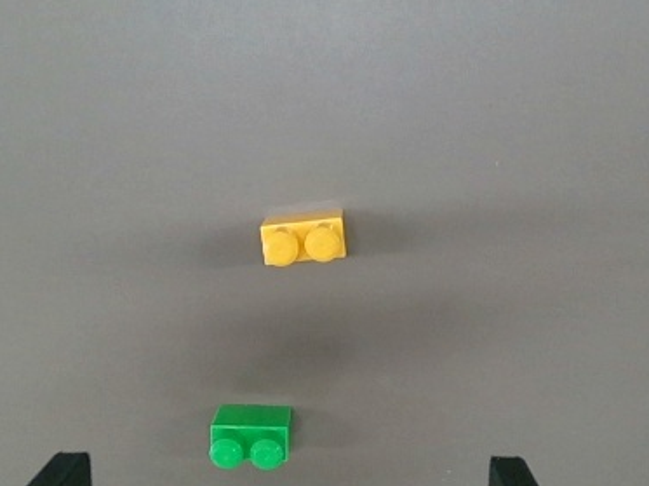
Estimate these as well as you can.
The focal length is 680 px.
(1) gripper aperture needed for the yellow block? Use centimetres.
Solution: roughly 3.5 centimetres
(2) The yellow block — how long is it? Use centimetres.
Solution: roughly 6.0 centimetres
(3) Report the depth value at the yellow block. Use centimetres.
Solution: roughly 50.7 centimetres
